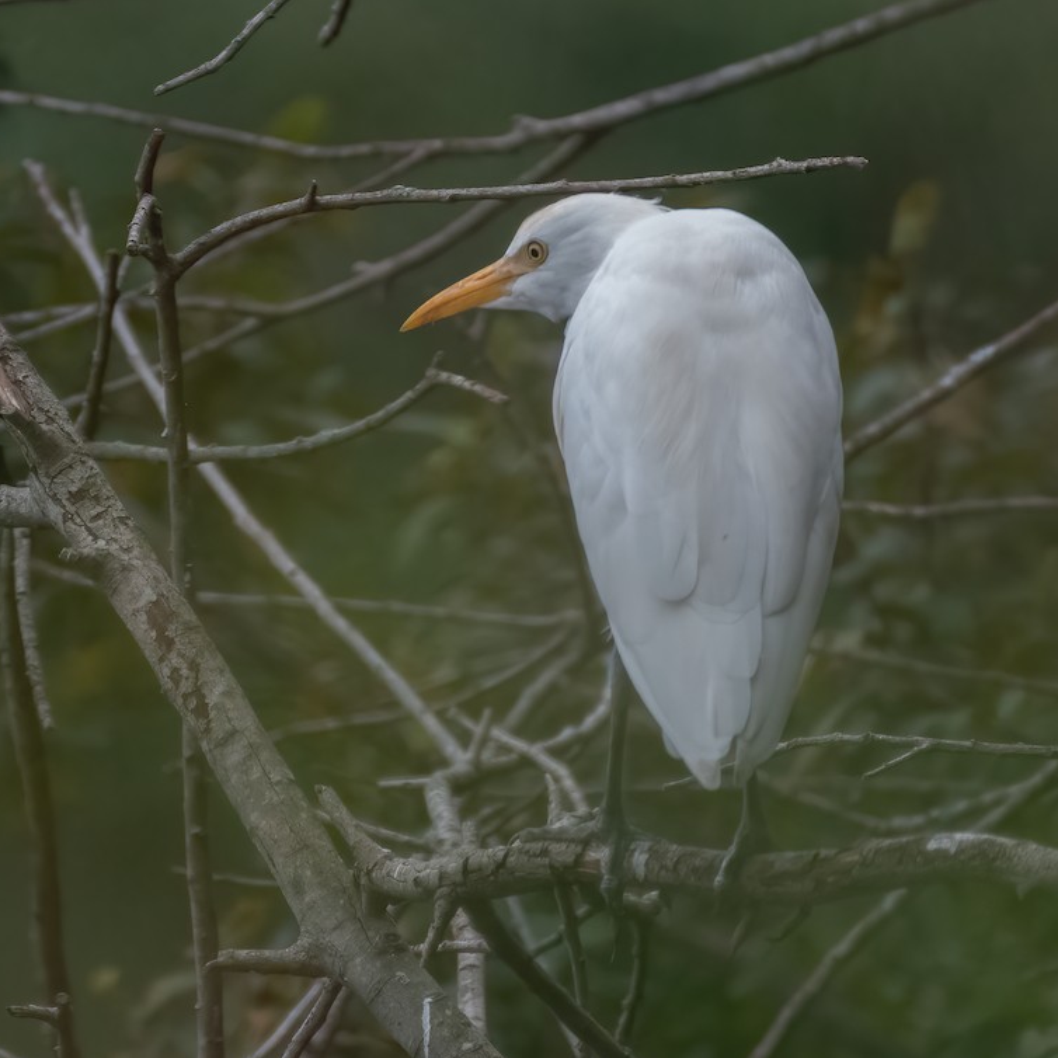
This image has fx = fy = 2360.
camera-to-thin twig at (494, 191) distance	109 cm
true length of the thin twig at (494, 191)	32 cm
